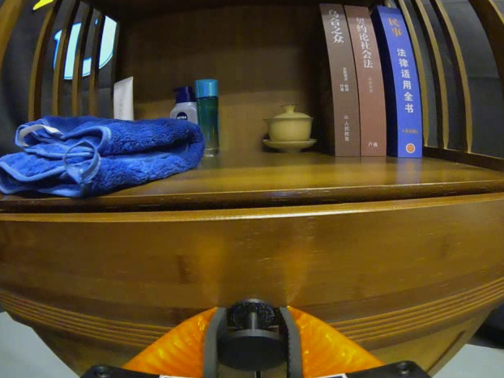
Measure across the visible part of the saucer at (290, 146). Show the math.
Actual size ≈ 7.1 cm
Opposite edges: (265, 145), (311, 145)
Apparent size = 311 − 265 = 46 px
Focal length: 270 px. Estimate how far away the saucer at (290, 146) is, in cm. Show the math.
Depth = focal length × actual size / apparent size = 270 × 7.1 / 46 = 41.7 cm
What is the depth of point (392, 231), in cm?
12.3
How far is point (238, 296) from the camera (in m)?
0.131
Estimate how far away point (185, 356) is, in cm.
8.4
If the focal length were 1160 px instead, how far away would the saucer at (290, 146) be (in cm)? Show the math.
Depth = focal length × actual size / apparent size = 1160 × 7.1 / 46 = 179.0 cm
